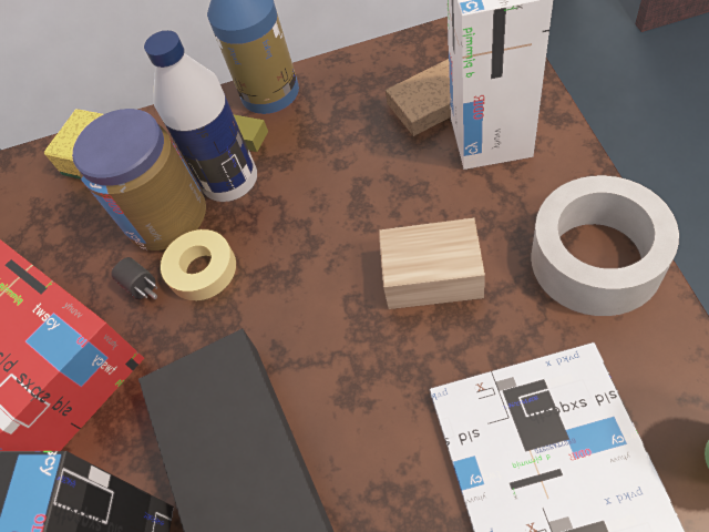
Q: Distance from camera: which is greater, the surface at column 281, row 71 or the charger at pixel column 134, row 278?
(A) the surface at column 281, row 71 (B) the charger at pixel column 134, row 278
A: A
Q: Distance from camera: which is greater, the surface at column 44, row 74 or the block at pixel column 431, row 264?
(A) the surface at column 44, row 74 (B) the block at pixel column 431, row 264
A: A
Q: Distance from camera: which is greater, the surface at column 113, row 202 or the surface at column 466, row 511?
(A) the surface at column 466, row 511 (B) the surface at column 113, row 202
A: B
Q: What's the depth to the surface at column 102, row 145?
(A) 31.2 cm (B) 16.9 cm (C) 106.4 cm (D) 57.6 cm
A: D
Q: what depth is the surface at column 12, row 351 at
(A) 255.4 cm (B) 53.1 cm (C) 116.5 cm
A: B
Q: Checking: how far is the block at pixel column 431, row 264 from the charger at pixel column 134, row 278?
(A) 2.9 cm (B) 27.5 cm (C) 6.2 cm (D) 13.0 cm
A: B
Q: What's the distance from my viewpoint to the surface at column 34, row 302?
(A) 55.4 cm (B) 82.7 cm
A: A
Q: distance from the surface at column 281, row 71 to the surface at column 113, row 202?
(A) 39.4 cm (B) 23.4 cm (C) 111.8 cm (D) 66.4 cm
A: B
